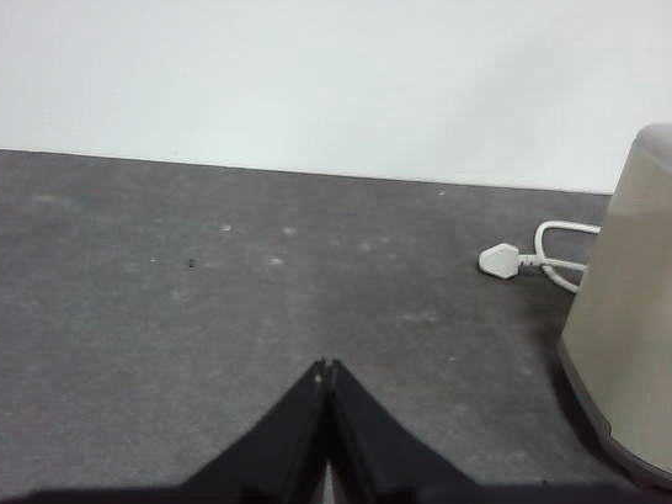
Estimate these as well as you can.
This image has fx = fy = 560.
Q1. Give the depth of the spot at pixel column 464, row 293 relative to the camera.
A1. 50.3 centimeters.

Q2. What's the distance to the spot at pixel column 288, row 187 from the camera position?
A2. 69.2 centimeters.

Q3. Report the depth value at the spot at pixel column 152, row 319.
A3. 40.4 centimeters.

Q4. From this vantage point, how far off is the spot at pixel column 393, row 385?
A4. 37.2 centimeters.

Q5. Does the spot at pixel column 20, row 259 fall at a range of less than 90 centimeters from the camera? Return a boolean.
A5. True

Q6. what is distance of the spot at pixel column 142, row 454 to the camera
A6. 29.2 centimeters.

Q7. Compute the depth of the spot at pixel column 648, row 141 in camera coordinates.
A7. 32.4 centimeters.

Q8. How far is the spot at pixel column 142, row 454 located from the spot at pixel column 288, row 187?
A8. 44.3 centimeters.

